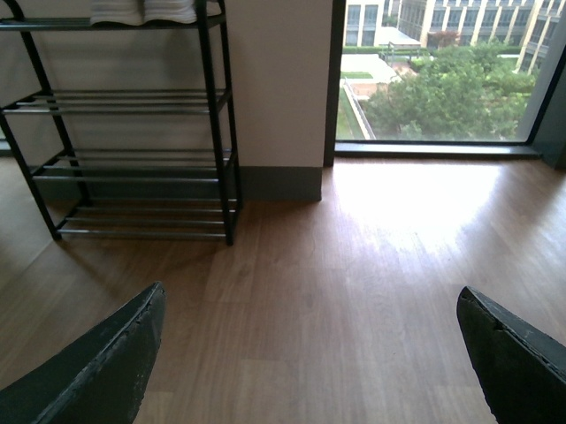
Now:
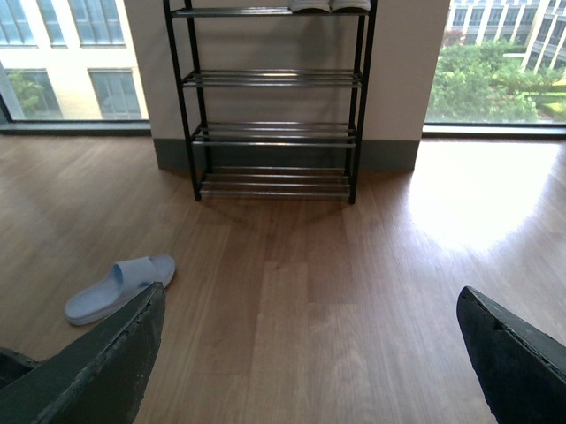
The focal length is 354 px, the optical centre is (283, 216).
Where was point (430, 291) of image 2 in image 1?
[424, 292]
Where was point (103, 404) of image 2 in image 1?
on the gripper
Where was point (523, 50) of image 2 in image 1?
[518, 51]
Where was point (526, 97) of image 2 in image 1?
[520, 98]
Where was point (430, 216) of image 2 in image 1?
[424, 217]
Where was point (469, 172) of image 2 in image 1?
[463, 173]
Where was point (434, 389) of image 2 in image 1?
[428, 389]
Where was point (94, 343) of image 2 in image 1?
on the gripper
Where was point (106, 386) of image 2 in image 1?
on the gripper
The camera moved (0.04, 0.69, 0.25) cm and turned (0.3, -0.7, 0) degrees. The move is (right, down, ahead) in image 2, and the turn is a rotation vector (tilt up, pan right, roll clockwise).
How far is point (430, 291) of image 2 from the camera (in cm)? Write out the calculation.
Match in image 1: (424, 292)
Lens distortion: small
Corrected for the turn = (424, 292) rotated by (-0.3, 0.7, 0) degrees = (429, 294)
Parallax in y = 294 - 291 = 3 px, too small to triangulate
Depth by eye ≈ 78.9 cm
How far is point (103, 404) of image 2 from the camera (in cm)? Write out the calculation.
Match in image 1: it moves with the camera, so can't triangulate
Depth by eye ≈ 7.0 cm
